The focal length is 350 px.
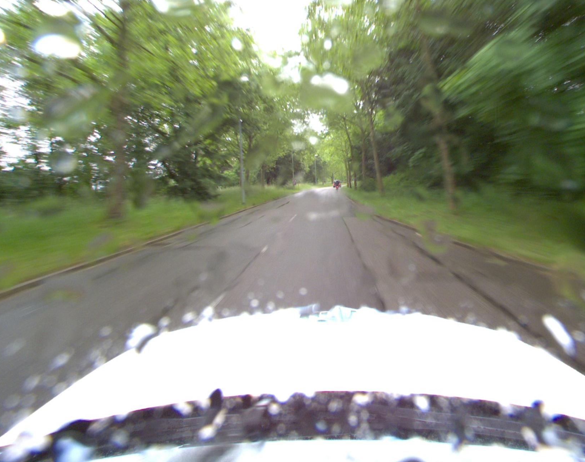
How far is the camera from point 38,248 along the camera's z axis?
9.29 metres

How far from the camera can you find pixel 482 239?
6.99 metres

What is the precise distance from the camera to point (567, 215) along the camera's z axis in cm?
768

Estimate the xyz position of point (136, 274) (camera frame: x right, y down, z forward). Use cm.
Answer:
(-286, 74, 695)

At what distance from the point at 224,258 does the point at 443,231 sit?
17.7ft

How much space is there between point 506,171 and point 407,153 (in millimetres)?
11633

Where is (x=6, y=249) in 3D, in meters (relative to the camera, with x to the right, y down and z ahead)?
(-6.73, 0.35, 9.06)

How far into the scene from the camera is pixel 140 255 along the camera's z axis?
898cm

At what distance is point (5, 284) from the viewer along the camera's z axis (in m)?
6.20

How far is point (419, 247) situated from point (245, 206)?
51.8 feet

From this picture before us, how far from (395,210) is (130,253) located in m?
9.01

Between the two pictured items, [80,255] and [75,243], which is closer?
[80,255]

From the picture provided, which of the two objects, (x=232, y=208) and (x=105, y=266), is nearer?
(x=105, y=266)

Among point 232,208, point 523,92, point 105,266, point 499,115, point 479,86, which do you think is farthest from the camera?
point 232,208

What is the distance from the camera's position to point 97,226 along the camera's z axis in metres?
12.2

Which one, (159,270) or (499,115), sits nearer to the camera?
(159,270)

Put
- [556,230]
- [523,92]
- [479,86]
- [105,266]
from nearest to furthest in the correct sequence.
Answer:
[523,92], [479,86], [556,230], [105,266]

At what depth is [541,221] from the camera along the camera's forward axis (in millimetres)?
7808

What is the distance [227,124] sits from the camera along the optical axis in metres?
25.3

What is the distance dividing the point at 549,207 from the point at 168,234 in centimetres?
1120

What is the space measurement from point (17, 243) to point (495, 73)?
11.3 metres

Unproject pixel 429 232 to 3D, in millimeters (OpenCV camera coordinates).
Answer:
(3750, 33, 9230)

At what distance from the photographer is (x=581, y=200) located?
8837mm
